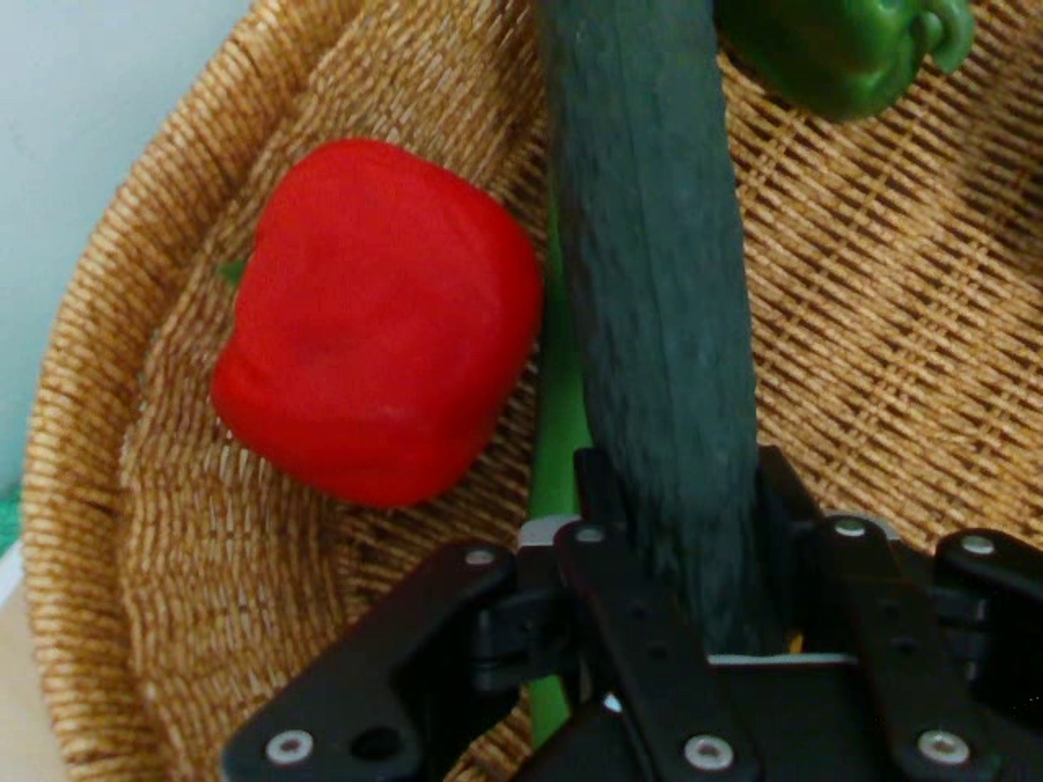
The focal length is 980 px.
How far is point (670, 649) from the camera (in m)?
0.111
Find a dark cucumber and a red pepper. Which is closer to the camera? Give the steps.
Dark cucumber: at (642, 175), depth: about 17.6 cm
Red pepper: at (375, 357), depth: about 19.9 cm
Comparison: 17.6 < 19.9
Closer: dark cucumber
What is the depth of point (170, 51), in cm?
30.3
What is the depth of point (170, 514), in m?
0.225
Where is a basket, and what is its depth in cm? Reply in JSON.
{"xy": [189, 577], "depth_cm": 22.8}
